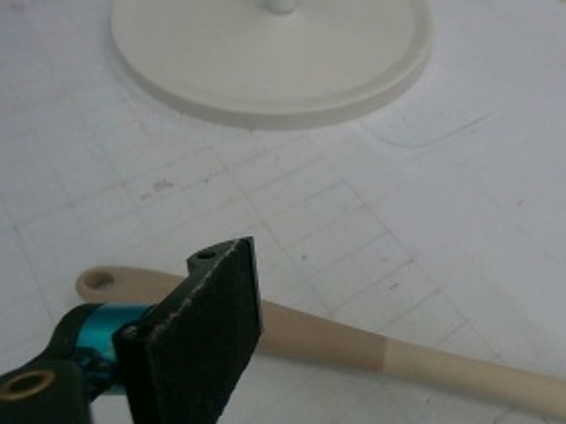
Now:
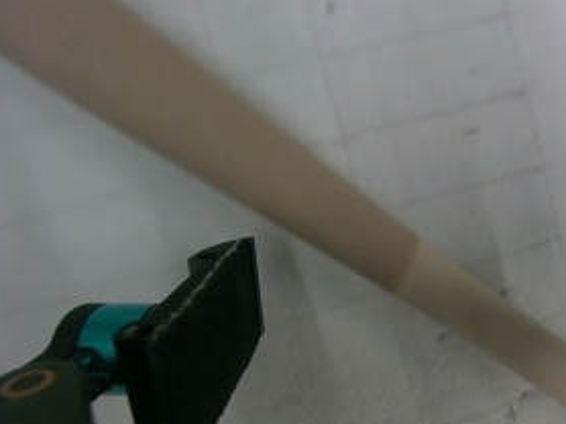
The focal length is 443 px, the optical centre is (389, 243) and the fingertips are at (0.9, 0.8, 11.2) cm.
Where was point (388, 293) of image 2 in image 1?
[379, 376]
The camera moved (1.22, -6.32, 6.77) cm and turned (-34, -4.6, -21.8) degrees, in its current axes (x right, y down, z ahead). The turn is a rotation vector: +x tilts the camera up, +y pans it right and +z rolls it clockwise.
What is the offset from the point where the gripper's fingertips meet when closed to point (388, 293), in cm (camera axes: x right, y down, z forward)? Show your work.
Same point in image 1: (379, 376)
Lens distortion: small
Corrected for the turn = (379, 376) rotated by (34, 4.6, 21.8) degrees = (417, 105)
Shift in y = 105 − 293 = -188 px
Pixels from centre = 105 − 243 = -138 px
Depth = (focal length × move down − pixels from centre × move ahead) ÷ shift = (443 × (-6.32) − (-138) × 6.77) ÷ (-188) = (-2799.76 − (-934.26)) ÷ (-188) = -1865.5 ÷ (-188) = 9.9 cm
Right of the camera = (x − centre x) × depth ÷ focal length = (388 − 389) × 9.9 ÷ 443 = 0.0 cm
Down from the camera = (y − centre y) × depth ÷ focal length = (293 − 243) × 9.9 ÷ 443 = 1.1 cm
Offset = (right, down, depth) − fingertips = (0.0, 1.1, 9.9) − (0.9, 0.8, 11.2) = (-0.9, 0.3, -1.3) cm
Between the fingers? yes
